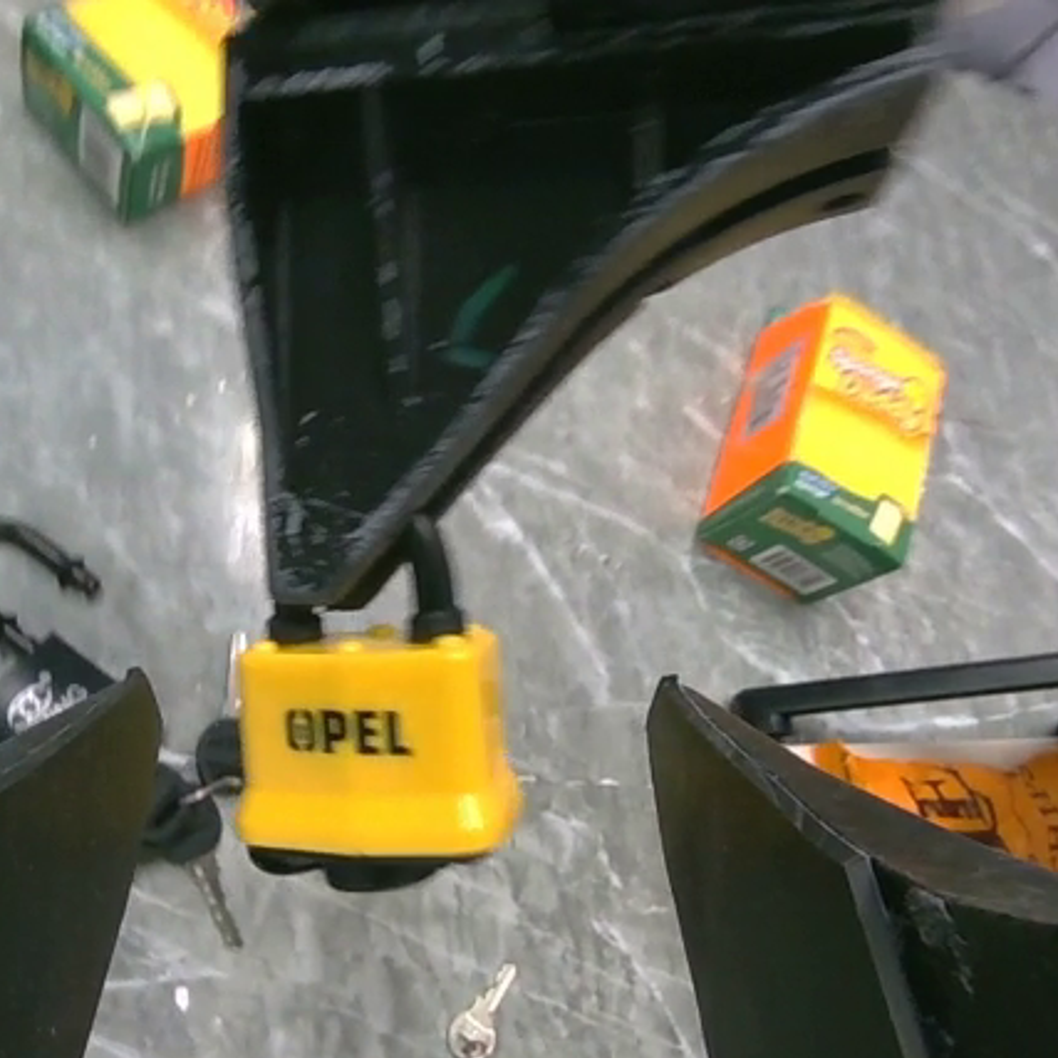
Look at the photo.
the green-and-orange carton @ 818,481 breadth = 94 millimetres
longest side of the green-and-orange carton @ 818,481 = 141 millimetres
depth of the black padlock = 336 millimetres
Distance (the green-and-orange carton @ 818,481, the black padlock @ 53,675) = 324 millimetres
